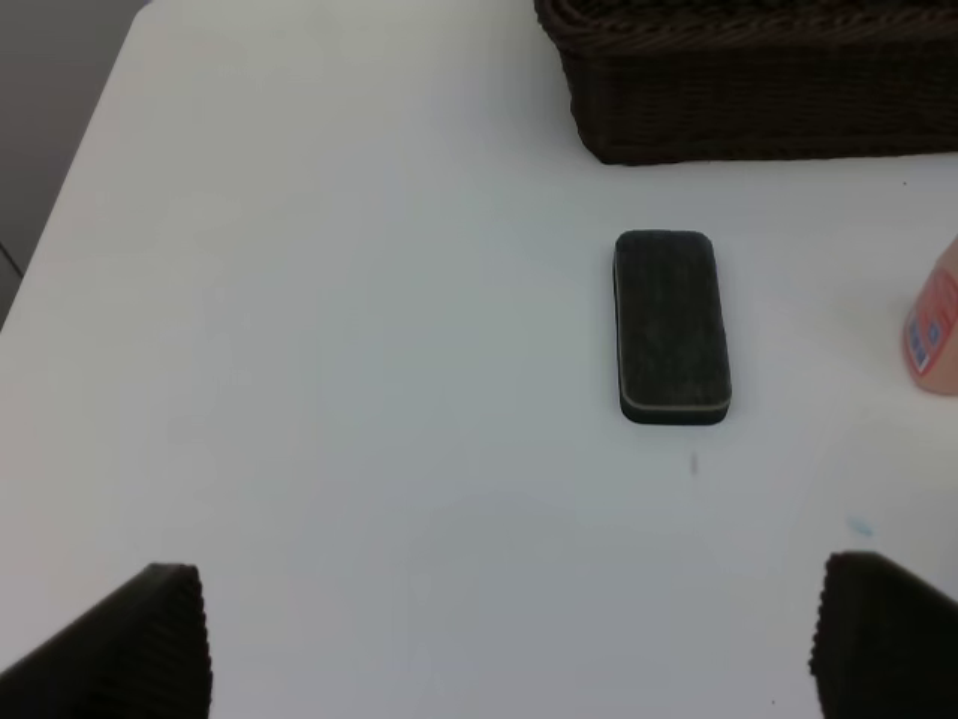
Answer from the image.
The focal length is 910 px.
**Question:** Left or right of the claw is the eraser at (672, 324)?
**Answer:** Right.

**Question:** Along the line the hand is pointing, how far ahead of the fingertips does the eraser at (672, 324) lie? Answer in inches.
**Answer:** Around 12.2 in.

